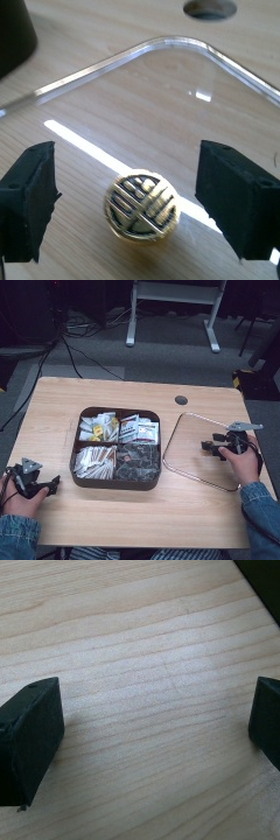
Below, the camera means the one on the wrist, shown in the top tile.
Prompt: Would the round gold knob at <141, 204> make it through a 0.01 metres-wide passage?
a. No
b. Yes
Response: a

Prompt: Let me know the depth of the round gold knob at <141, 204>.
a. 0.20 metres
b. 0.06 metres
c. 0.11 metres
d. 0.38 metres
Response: c

